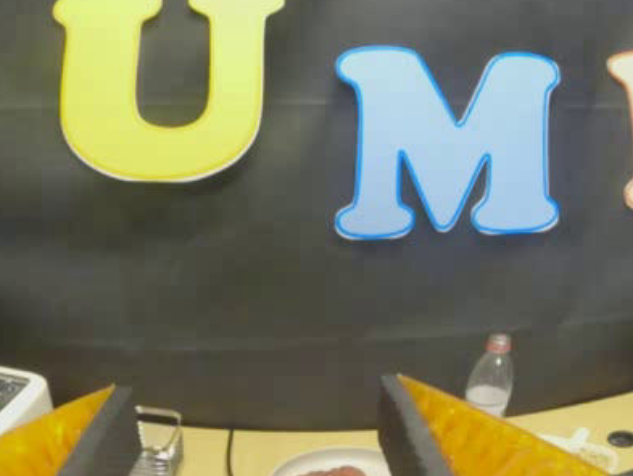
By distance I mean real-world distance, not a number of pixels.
Straight-line distance, pixel (33, 279) to pixel (456, 363): 68 centimetres.
Depth-wise, of pixel (33, 279) and pixel (456, 363), the nearer is pixel (33, 279).
Looking through the camera, pixel (374, 323) is about 77 centimetres away.
The distance from the camera to pixel (371, 239) comes out to 75 centimetres.
From the look of it, pixel (429, 78) is 73 centimetres from the camera.
Looking through the camera, pixel (247, 118) is about 71 centimetres away.
